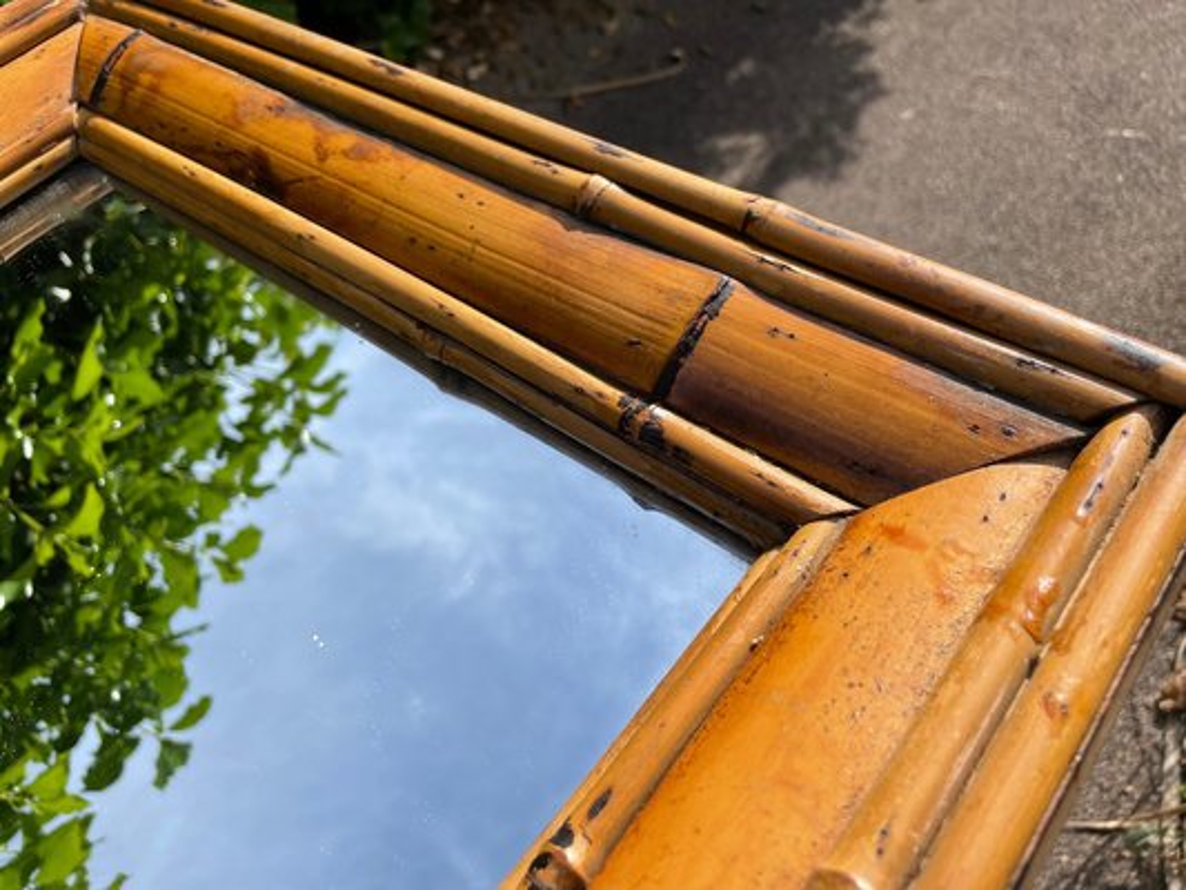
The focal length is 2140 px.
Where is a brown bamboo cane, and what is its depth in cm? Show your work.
Position in the image: (552, 270)
Endpoints: (81, 65), (1069, 439)
Size in pixels = sqrt((1069 - 81)**2 + (439 - 65)**2) = 1056 px
Real size ~ 37.0 cm
Distance = focal length * real size / size in pixels = 2140 * 37.0 / 1056 = 75.0 cm
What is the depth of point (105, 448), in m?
0.93
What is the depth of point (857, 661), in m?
0.62
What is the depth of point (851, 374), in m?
0.68
